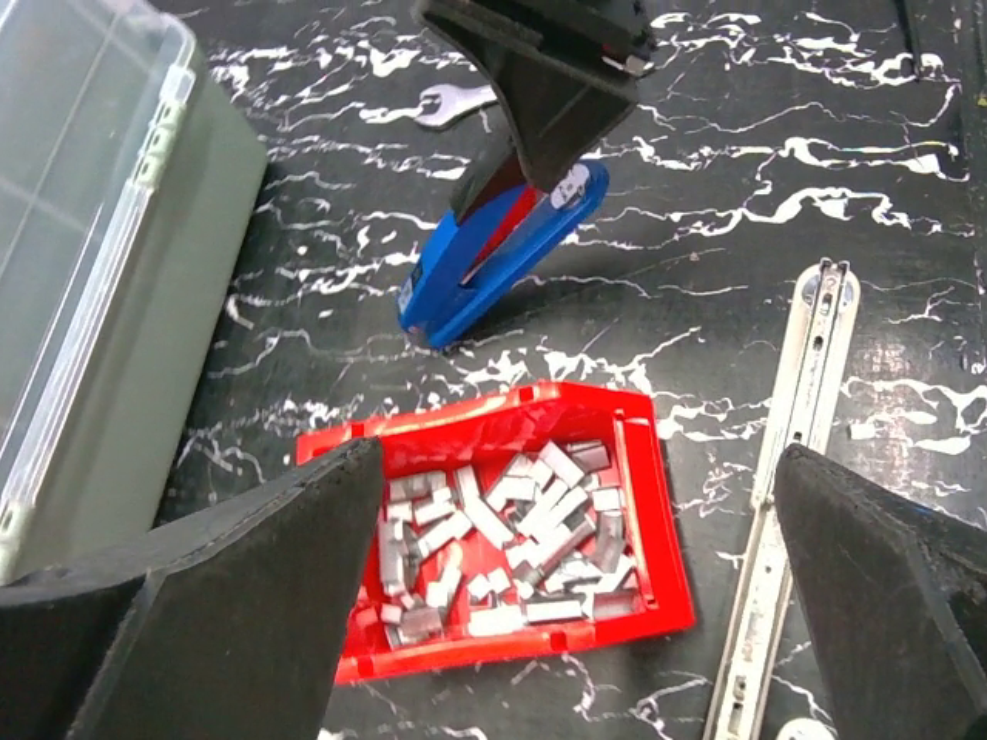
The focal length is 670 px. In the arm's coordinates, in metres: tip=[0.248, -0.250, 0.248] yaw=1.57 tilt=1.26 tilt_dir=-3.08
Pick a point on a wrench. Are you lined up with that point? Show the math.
Wrench: at (451, 100)
Going straight down, the gripper lands at: (653, 553)
Gap right in the image: about -0.142 m
Gap up in the image: about 0.335 m
Image right, in the arm's axes = (cos(yaw), sin(yaw)) = (cos(1.57), sin(1.57)) = (0.001, 1.000)
Image up, in the arm's axes = (-sin(yaw), cos(yaw)) = (-1.000, 0.001)
Move = gap right * image right + gap up * image up = -0.142 * (0.001, 1.000) + 0.335 * (-1.000, 0.001) = (-0.335, -0.142) m
Target = tip + move = (0.248, -0.250) + (-0.335, -0.142) = (-0.087, -0.392) m
Distance to move = sqrt((-0.335)^2 + (-0.142)^2) = 0.364 m
Lined up (within 0.02 m)? 0.364 >= 0.02, so no
